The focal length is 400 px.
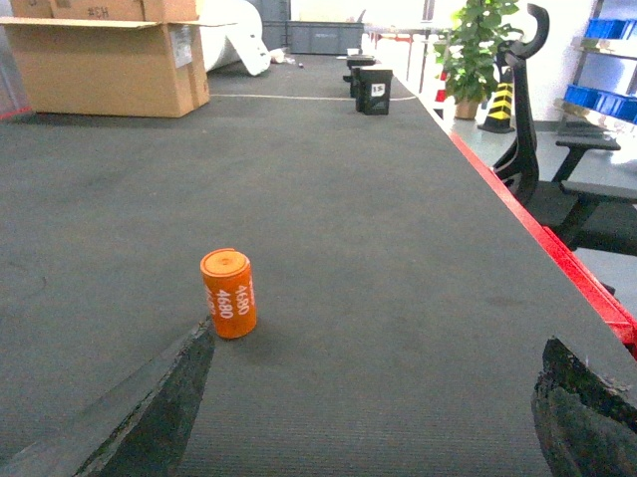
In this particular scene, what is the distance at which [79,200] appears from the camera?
0.689 metres

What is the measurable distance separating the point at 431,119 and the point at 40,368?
3.705ft

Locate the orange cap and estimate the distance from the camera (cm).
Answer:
(227,292), 36.8 cm

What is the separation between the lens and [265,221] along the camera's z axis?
2.061ft

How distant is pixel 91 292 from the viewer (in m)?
0.464

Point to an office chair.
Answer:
(561, 174)

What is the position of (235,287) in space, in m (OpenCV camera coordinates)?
(-0.076, 0.045, 0.369)

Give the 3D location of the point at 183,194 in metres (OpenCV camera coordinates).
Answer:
(-0.238, -0.077, 0.716)

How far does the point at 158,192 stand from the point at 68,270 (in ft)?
0.819

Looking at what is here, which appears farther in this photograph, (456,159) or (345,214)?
(456,159)

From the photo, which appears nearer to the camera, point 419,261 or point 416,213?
point 419,261

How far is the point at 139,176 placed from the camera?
786mm

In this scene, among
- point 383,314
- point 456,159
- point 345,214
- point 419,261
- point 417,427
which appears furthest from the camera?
point 456,159

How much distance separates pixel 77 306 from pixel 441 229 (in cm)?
49.2

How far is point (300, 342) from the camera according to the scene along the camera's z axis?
39.8 cm

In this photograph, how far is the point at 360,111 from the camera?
4.192 feet

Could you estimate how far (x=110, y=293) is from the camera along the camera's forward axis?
18.21 inches

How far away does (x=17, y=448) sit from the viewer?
0.308 metres
